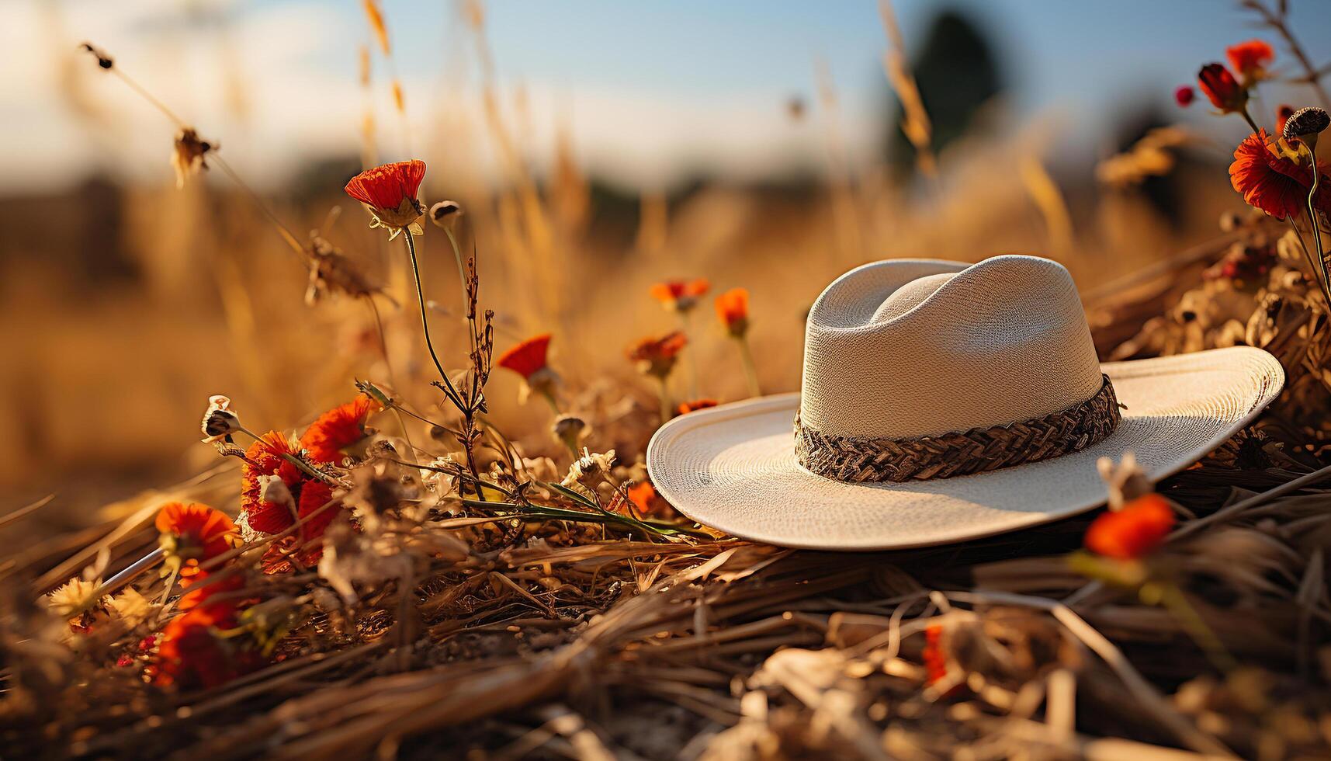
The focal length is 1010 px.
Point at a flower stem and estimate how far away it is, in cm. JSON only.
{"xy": [424, 310], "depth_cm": 58.9}
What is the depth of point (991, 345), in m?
0.546
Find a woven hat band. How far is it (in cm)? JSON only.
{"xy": [957, 446], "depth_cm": 55.4}
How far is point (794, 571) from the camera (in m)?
0.568
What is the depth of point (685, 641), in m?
0.510
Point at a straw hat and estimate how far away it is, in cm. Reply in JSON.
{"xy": [945, 416], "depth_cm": 55.6}
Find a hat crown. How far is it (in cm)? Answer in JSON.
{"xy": [944, 347], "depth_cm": 54.4}
